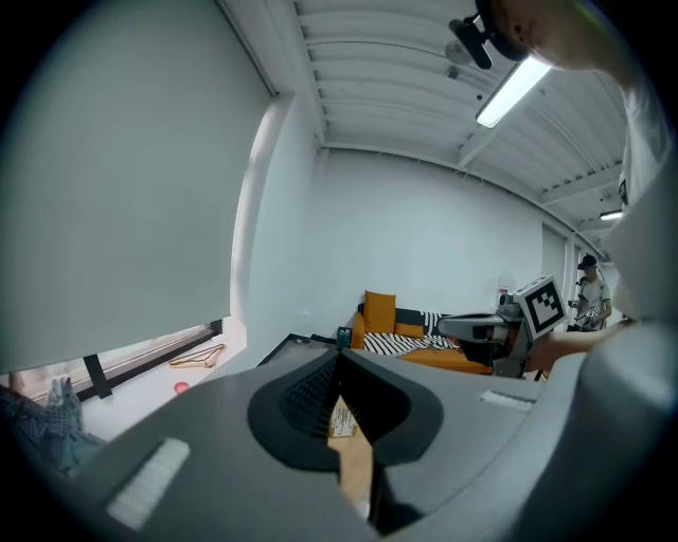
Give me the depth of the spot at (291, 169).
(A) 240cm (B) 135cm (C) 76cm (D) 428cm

B

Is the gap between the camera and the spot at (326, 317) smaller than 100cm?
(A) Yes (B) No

B

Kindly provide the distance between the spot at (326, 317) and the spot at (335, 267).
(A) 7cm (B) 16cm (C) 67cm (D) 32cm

C

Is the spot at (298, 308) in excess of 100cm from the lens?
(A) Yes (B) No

A

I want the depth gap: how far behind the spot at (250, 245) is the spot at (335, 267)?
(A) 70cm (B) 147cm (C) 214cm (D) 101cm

D

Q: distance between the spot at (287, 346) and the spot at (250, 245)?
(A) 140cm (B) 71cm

A

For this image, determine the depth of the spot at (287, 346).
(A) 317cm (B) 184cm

B

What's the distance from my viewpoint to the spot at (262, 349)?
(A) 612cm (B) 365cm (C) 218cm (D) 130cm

D

